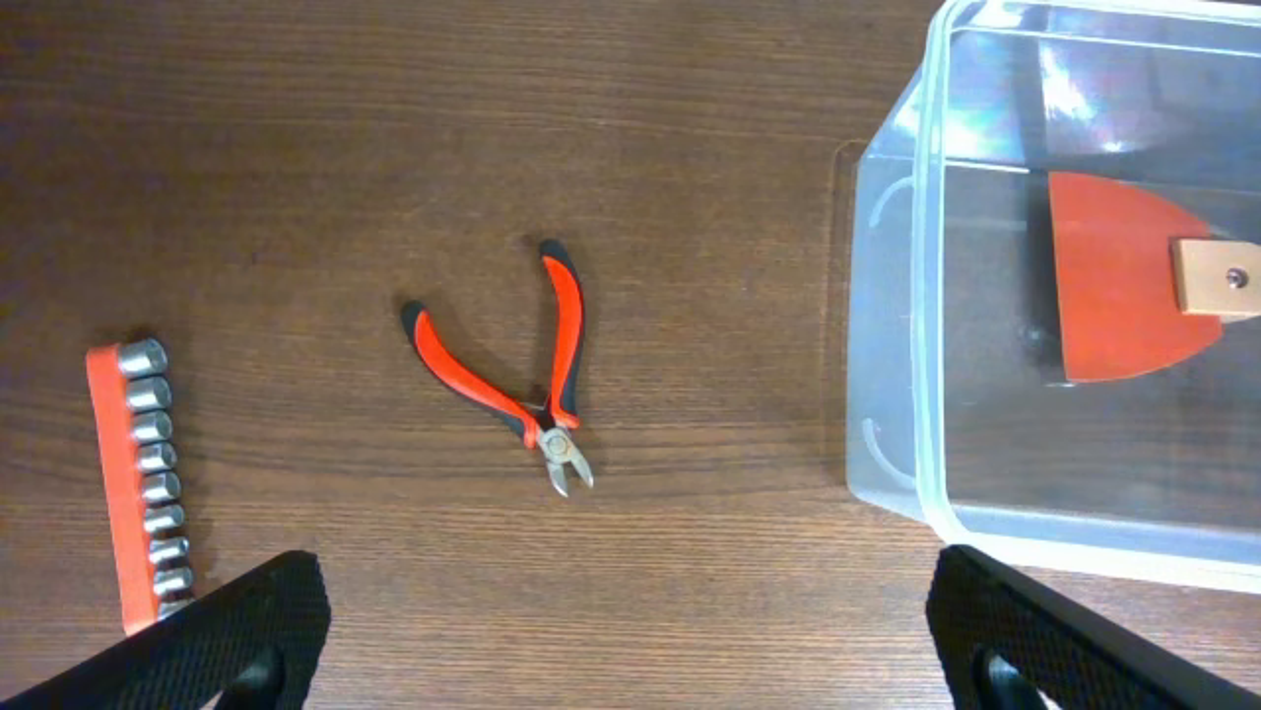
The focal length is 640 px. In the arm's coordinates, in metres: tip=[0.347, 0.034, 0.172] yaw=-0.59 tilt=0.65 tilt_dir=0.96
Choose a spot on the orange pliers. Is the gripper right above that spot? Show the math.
Orange pliers: at (544, 423)
Where the gripper would land: (624, 516)
Gap right in the picture ≈ -0.035 m
Gap up in the picture ≈ 0.039 m
Picture right, in the arm's axes = (cos(yaw), sin(yaw)) = (cos(-0.59), sin(-0.59)) = (0.831, -0.556)
Picture up, in the arm's axes = (-sin(yaw), cos(yaw)) = (0.556, 0.831)
Move = gap right · picture right + gap up · picture up = -0.035 · (0.831, -0.556) + 0.039 · (0.556, 0.831) = (-0.007, 0.052) m
New position = tip + move = (0.347, 0.034) + (-0.007, 0.052) = (0.340, 0.086) m
Length of the move = √((-0.007)² + 0.052²) = 0.052 m
Lined up (within 0.02 m)? 0.052 ≥ 0.02, so no
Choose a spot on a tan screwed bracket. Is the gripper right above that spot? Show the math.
Tan screwed bracket: at (1214, 263)
Where the gripper would land: (624, 516)
Gap right in the picture ≈ 0.271 m
Gap up in the picture ≈ 0.115 m
Picture right, in the arm's axes = (cos(yaw), sin(yaw)) = (cos(-0.59), sin(-0.59)) = (0.831, -0.556)
Picture up, in the arm's axes = (-sin(yaw), cos(yaw)) = (0.556, 0.831)
Move = gap right · picture right + gap up · picture up = 0.271 · (0.831, -0.556) + 0.115 · (0.556, 0.831) = (0.289, -0.055) m
New position = tip + move = (0.347, 0.034) + (0.289, -0.055) = (0.636, -0.021) m
Length of the move = √(0.289² + (-0.055)²) = 0.294 m
Lined up (within 0.02 m)? 0.294 ≥ 0.02, so no
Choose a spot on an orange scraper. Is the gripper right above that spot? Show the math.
Orange scraper: at (1157, 283)
Where the gripper would land: (624, 516)
Gap right in the picture ≈ 0.248 m
Gap up in the picture ≈ 0.107 m
Picture right, in the arm's axes = (cos(yaw), sin(yaw)) = (cos(-0.59), sin(-0.59)) = (0.831, -0.556)
Picture up, in the arm's axes = (-sin(yaw), cos(yaw)) = (0.556, 0.831)
Move = gap right · picture right + gap up · picture up = 0.248 · (0.831, -0.556) + 0.107 · (0.556, 0.831) = (0.266, -0.049) m
New position = tip + move = (0.347, 0.034) + (0.266, -0.049) = (0.613, -0.015) m
Length of the move = √(0.266² + (-0.049)²) = 0.270 m
Lined up (within 0.02 m)? 0.270 ≥ 0.02, so no
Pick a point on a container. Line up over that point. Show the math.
Container: at (1088, 476)
Where the gripper would land: (624, 516)
Gap right in the picture ≈ 0.207 m
Gap up in the picture ≈ 0.018 m
Picture right, in the arm's axes = (cos(yaw), sin(yaw)) = (cos(-0.59), sin(-0.59)) = (0.831, -0.556)
Picture up, in the arm's axes = (-sin(yaw), cos(yaw)) = (0.556, 0.831)
Move = gap right · picture right + gap up · picture up = 0.207 · (0.831, -0.556) + 0.018 · (0.556, 0.831) = (0.182, -0.100) m
New position = tip + move = (0.347, 0.034) + (0.182, -0.100) = (0.529, -0.066) m
Length of the move = √(0.182² + (-0.100)²) = 0.208 m
Lined up to begin with (within 0.02 m)? 0.208 ≥ 0.02, so no
